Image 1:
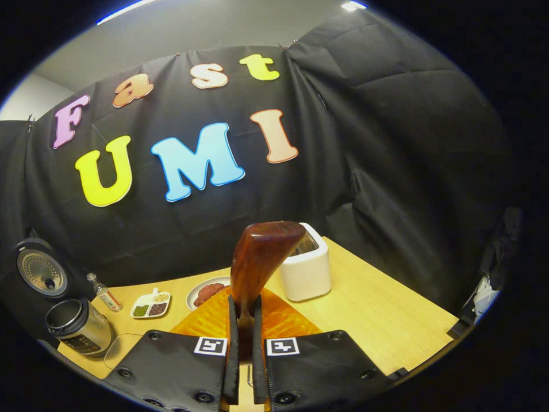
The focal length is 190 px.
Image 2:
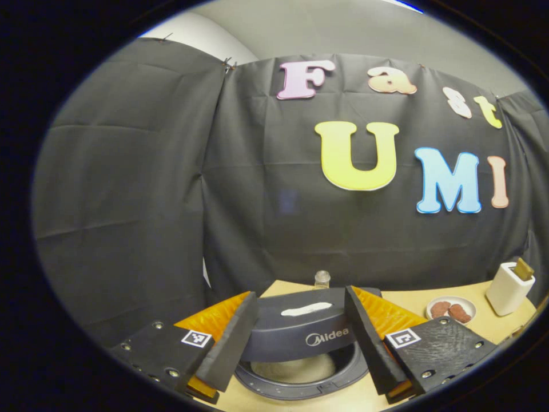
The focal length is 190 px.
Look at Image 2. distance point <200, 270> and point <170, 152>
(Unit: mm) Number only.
672

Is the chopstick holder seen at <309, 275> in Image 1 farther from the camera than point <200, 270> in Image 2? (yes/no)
no

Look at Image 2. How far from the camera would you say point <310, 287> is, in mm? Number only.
733

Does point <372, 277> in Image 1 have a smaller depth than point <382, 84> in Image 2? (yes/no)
yes

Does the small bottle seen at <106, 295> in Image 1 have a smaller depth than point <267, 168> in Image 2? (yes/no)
yes

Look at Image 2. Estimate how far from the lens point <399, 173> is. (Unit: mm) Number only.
607

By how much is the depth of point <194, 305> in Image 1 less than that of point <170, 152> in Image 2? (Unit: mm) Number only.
284

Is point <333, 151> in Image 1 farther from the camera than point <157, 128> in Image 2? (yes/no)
yes

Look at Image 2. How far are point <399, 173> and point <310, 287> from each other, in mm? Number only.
684

